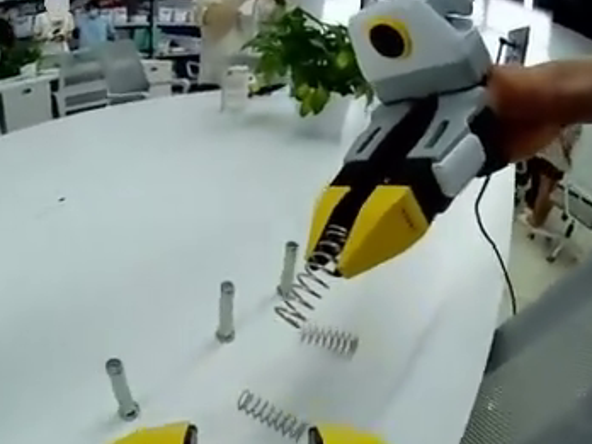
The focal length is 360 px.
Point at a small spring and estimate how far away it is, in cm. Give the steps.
Pixel: (330, 339)
Endpoints: (301, 329), (356, 347)
Span in pixels = √((356 − 301)² + (347 − 329)²) = 58 px
Physical span ≈ 5.4 cm
Distance from the camera = focal length × physical span ÷ span in pixels = 360 × 5.4 ÷ 58 = 33.5 cm
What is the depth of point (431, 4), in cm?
14.4
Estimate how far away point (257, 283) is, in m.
0.378
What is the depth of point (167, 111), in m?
1.008
